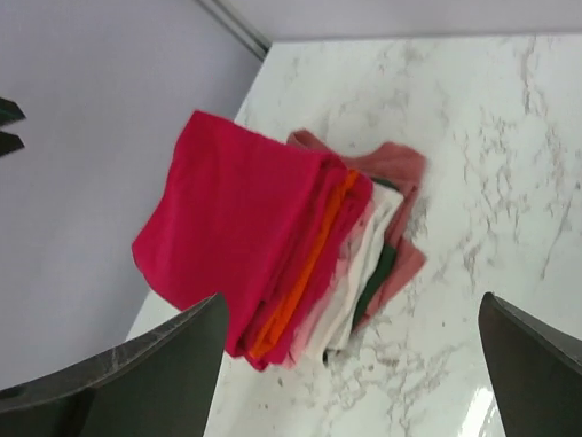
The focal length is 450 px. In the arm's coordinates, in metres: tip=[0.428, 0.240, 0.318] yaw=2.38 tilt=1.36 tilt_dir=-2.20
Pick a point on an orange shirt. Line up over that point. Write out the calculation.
Orange shirt: pixel (274, 327)
Where the gripper would land: (539, 402)
Error right in the picture ≈ -0.227 m
Error up in the picture ≈ 0.080 m
Picture right, in the arm's axes = (cos(yaw), sin(yaw)) = (cos(2.38), sin(2.38)) = (-0.724, 0.690)
Picture up, in the arm's axes = (-sin(yaw), cos(yaw)) = (-0.690, -0.724)
Move = error right · picture right + error up · picture up = -0.227 · (-0.724, 0.690) + 0.080 · (-0.690, -0.724) = (0.109, -0.215) m
New position = tip + move = (0.428, 0.240) + (0.109, -0.215) = (0.537, 0.025) m
Length of the move = √(0.109² + (-0.215)²) = 0.241 m
Already lined up (within 0.02 m)? 0.241 ≥ 0.02, so no
